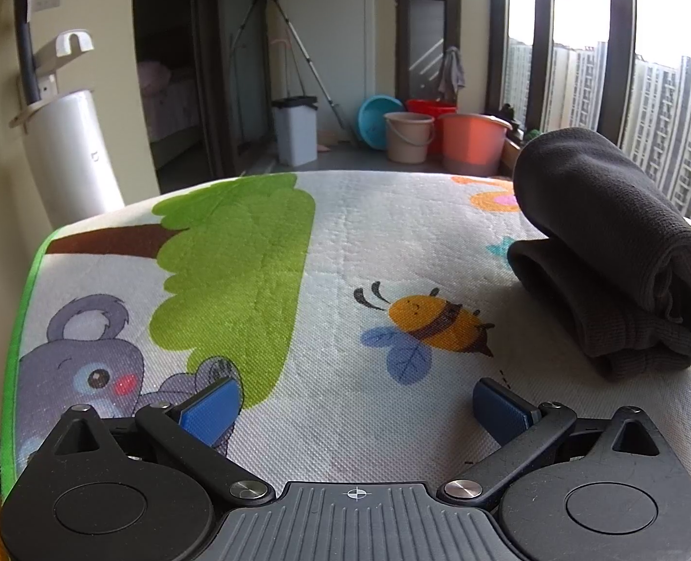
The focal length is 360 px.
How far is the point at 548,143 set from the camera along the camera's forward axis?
7.19 inches

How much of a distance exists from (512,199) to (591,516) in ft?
1.047

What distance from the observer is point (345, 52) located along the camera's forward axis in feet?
6.682

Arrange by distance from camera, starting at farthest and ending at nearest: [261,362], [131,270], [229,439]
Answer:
[131,270]
[261,362]
[229,439]

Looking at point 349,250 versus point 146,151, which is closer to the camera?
point 349,250

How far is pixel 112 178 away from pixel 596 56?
1.675 meters

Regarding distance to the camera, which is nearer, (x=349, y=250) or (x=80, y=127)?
(x=349, y=250)

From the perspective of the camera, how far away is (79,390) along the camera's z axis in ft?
0.458

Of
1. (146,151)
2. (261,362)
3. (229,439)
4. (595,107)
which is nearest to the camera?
(229,439)

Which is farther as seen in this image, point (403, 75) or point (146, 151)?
point (403, 75)

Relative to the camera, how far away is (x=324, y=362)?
0.554 feet

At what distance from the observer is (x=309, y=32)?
1.950 m

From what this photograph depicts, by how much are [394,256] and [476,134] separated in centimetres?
176.1

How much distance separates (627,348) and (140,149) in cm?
99.4

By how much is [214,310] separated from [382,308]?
0.307 ft

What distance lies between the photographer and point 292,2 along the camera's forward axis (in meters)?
1.821

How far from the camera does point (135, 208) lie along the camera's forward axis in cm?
29.1

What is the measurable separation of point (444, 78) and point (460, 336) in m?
2.454

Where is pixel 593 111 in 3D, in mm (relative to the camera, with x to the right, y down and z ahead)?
(1020, -719, 1144)

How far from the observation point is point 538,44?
4.540 feet

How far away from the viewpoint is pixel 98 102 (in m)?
0.596

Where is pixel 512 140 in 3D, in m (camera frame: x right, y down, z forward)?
(0.902, -0.775, 1.747)

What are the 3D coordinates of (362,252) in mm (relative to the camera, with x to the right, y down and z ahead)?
(11, -19, 245)
